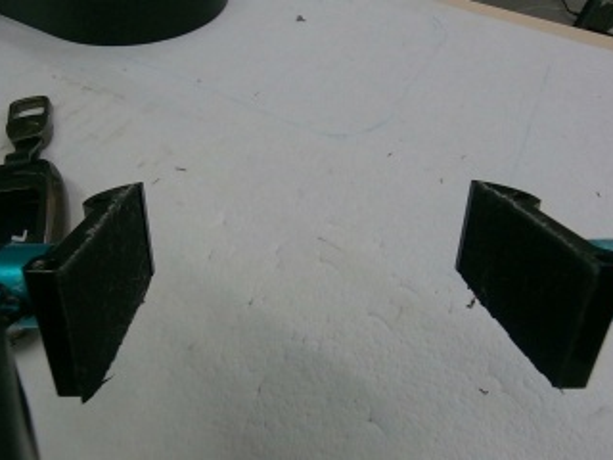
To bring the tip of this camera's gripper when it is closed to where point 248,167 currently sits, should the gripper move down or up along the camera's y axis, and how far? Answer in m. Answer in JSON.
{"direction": "up", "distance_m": 0.037}

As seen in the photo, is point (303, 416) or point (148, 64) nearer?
point (303, 416)

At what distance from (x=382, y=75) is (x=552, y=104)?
0.104 meters

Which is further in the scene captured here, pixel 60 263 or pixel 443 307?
pixel 443 307

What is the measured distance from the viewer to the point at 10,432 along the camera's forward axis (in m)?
0.043

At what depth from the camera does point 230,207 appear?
18.8 centimetres

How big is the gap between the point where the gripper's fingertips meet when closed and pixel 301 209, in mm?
80

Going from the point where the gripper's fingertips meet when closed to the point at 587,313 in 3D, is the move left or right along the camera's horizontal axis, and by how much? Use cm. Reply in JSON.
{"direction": "right", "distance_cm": 4.9}

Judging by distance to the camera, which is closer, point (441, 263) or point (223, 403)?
point (223, 403)

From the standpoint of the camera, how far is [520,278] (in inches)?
3.62

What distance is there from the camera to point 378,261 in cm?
17.6

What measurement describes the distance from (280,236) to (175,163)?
68 millimetres

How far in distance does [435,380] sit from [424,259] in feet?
0.169

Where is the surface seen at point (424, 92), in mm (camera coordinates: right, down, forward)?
(71, -84, 261)

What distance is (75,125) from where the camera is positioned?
215 millimetres

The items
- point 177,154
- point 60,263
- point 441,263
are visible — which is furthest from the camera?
point 177,154

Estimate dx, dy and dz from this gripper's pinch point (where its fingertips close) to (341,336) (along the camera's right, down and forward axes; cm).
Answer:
(1.3, 3.2, 4.1)

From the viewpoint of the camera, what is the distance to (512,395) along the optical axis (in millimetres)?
147

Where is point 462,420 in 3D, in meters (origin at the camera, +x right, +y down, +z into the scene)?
(0.050, 0.062, 0.139)

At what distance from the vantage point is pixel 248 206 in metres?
0.190

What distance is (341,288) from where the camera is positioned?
16.7 centimetres

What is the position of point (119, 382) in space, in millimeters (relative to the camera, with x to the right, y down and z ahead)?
(-63, 51, 135)

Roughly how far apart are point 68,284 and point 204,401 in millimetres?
82

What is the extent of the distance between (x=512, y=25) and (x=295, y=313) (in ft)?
0.985

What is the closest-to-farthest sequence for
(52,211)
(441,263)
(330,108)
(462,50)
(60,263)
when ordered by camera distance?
(60,263) → (52,211) → (441,263) → (330,108) → (462,50)

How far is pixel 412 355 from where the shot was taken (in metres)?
0.152

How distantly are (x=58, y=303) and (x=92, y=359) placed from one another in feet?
0.049
